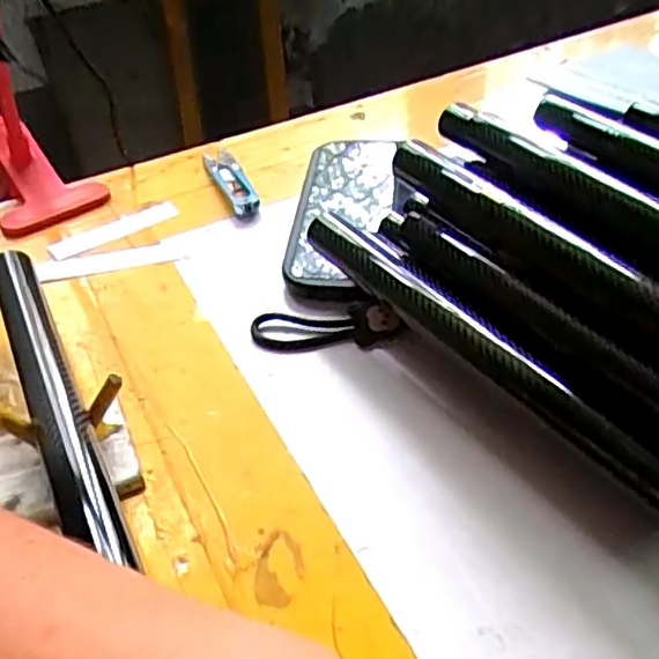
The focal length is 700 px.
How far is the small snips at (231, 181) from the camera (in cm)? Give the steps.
Opposite edges: (207, 153), (250, 220)
Actual size ≈ 5.7 cm
Apparent size = sqrt((250 - 207)^2 + (220 - 153)^2) = 80 px
Depth = focal length * actual size / apparent size = 700 * 5.7 / 80 = 49.9 cm
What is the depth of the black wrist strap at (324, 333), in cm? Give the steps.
Opposite edges: (251, 339), (404, 322)
Actual size ≈ 8.1 cm
Apparent size = sqrt((404 - 251)^2 + (339 - 322)^2) = 154 px
Depth = focal length * actual size / apparent size = 700 * 8.1 / 154 = 36.8 cm
